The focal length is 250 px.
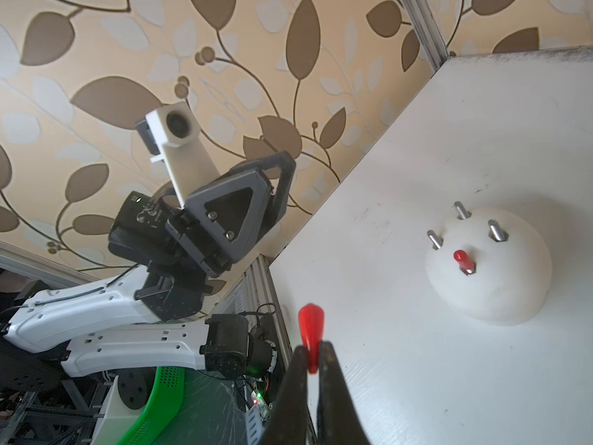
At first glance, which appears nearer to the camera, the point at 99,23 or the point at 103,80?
the point at 99,23

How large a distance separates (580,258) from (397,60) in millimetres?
581

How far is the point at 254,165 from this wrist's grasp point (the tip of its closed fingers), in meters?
0.14

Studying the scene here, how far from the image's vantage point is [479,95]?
459mm

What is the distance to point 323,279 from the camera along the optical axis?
52.7cm

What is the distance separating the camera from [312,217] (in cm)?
67.0

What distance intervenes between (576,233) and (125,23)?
0.76 metres

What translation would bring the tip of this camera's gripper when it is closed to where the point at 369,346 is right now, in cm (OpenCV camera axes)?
(10.9, 13.0, 28.9)

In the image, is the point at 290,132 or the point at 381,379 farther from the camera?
the point at 290,132

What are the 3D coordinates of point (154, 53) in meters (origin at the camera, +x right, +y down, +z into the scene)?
(-0.281, -0.313, 0.506)

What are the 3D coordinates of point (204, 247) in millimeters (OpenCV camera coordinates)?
(-81, 21, 227)

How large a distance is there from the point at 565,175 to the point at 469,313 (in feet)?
0.74

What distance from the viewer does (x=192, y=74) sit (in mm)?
539

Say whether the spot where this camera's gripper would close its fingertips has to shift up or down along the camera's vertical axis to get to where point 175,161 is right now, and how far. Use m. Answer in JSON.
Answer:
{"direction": "up", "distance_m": 0.096}

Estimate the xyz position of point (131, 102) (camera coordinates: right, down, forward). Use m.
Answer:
(-0.341, -0.232, 0.530)

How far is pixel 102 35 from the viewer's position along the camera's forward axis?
0.47 m

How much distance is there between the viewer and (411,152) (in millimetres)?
519

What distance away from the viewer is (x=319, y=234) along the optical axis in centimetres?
61.1

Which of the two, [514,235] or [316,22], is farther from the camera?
[316,22]

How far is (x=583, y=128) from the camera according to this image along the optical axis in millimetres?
309

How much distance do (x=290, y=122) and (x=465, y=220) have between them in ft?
1.61

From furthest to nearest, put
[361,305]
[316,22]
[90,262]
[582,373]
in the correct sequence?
[90,262]
[316,22]
[361,305]
[582,373]

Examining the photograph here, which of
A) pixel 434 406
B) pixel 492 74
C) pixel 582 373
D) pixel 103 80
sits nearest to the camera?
pixel 582 373

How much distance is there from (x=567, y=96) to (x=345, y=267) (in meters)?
0.42

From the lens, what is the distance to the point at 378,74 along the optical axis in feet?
2.10

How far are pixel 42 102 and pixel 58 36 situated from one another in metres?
0.12

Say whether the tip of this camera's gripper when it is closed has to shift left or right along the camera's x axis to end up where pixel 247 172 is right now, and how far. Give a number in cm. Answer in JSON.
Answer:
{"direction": "left", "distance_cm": 4.1}
